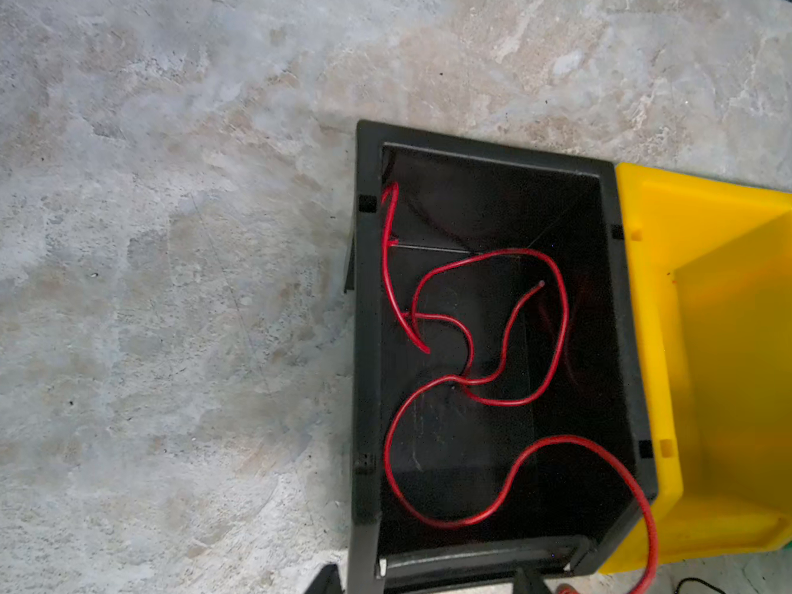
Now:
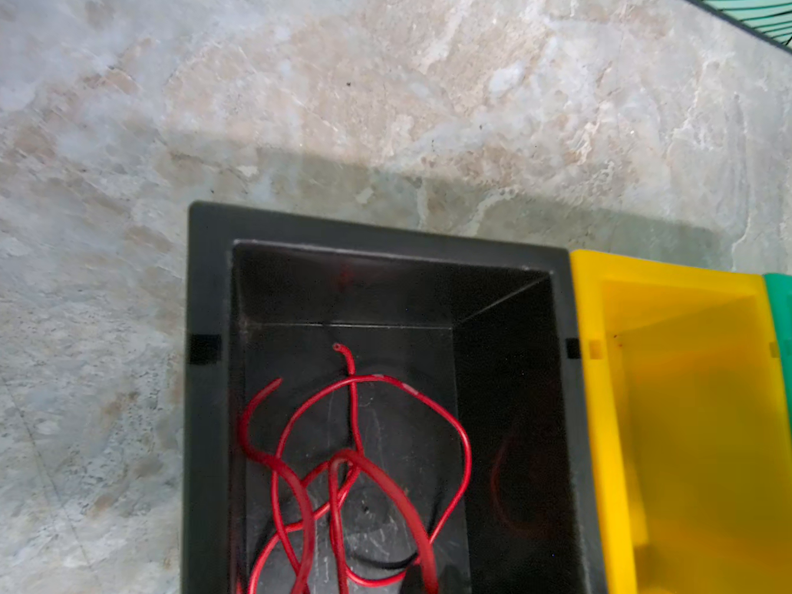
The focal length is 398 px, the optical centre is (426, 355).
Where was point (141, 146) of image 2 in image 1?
[302, 121]
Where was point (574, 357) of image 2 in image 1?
[618, 238]
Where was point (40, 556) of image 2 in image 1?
[241, 382]
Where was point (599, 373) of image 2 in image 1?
[640, 252]
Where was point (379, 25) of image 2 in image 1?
[463, 29]
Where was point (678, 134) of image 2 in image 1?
[734, 103]
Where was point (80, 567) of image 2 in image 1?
[264, 393]
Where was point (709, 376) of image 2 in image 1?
[754, 289]
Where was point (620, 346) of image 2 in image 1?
[674, 282]
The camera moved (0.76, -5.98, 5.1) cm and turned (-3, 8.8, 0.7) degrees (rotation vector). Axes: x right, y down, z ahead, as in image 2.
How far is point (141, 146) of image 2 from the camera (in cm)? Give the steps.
Same point in image 1: (302, 121)
Lens distortion: small, but non-square pixels can throw off triangulation
Depth by eye ≈ 16.5 cm
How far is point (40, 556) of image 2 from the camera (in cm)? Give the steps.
Same point in image 1: (241, 382)
Lens distortion: small, but non-square pixels can throw off triangulation
Depth by eye ≈ 13.5 cm
